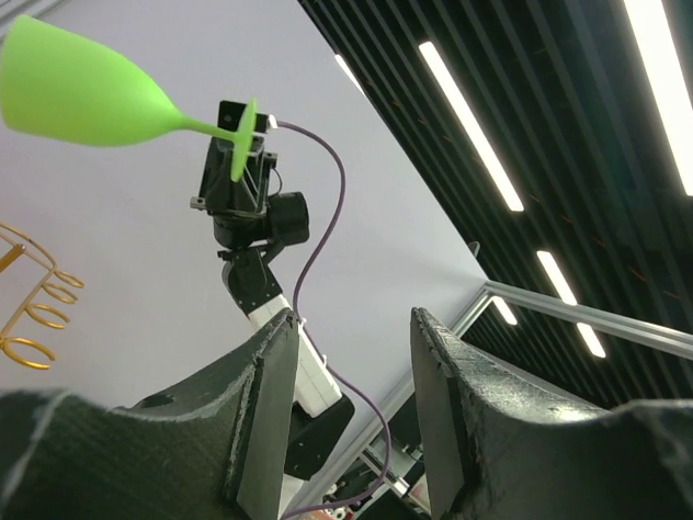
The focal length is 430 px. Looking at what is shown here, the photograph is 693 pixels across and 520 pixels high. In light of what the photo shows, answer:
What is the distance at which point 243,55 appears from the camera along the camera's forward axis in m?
0.78

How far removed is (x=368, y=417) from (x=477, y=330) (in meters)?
4.05

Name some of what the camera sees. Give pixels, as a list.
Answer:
- green glass [72, 89]

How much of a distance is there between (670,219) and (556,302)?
1.58 meters

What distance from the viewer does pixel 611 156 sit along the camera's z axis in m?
2.02

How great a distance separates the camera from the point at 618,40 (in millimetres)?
1674

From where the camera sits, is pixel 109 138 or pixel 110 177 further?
pixel 110 177

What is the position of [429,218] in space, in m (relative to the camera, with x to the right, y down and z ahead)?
(0.196, -0.097, 1.012)

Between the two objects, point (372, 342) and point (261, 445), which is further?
point (372, 342)

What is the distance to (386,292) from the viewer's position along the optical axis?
0.99 meters

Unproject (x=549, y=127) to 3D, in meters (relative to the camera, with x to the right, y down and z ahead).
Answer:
(1.082, -0.702, 2.248)

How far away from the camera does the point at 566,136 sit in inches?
83.27

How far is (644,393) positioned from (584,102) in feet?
9.18

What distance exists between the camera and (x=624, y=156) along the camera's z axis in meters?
1.99

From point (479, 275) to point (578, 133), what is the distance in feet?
4.77

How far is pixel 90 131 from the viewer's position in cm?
31.1

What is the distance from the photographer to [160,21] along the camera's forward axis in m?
0.72

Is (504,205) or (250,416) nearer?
(250,416)
